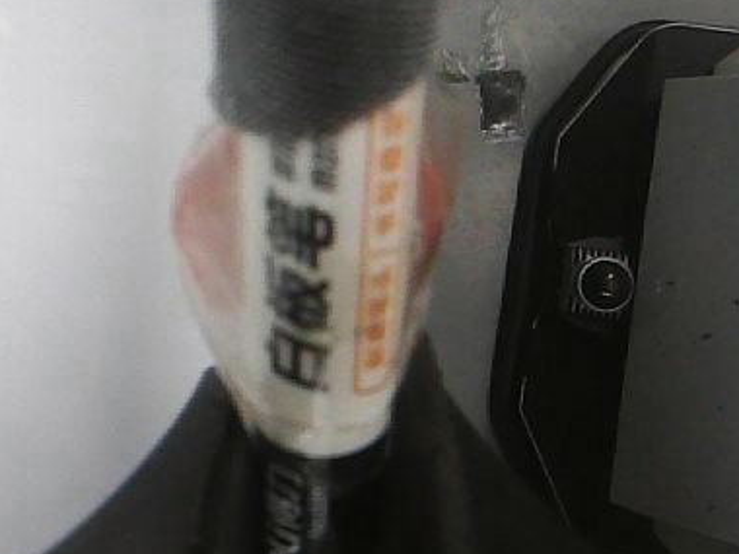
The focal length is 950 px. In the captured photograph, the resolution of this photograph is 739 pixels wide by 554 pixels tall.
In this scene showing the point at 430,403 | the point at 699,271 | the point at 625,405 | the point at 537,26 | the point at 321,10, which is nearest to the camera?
the point at 321,10

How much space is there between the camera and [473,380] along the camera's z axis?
1037mm

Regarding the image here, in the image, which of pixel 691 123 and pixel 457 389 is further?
pixel 457 389

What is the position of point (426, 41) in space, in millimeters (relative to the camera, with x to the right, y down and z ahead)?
(5, -21, 83)

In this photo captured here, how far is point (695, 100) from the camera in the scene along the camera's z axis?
80.2cm

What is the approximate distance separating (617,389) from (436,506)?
824 mm

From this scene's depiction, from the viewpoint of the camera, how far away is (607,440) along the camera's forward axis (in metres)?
0.888

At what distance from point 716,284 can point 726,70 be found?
0.866 feet

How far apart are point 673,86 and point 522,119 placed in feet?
0.699

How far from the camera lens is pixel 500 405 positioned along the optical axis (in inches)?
39.93

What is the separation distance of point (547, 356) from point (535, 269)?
8.9 cm

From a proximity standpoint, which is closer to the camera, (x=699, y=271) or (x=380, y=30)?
(x=380, y=30)

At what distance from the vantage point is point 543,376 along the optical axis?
3.076 feet

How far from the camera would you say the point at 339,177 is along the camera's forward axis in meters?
0.087

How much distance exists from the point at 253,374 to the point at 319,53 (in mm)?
36

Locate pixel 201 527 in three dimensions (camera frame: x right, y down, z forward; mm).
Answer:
(-15, 22, 86)

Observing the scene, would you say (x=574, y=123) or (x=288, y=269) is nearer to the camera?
(x=288, y=269)

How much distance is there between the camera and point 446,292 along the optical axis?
103.5 centimetres

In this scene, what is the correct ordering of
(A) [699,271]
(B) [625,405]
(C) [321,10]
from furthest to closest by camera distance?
(B) [625,405], (A) [699,271], (C) [321,10]

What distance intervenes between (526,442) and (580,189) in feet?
0.834

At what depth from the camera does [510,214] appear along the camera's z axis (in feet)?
3.385

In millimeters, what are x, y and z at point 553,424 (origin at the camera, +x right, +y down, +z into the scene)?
(174, 140, 930)

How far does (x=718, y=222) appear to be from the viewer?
29.35 inches
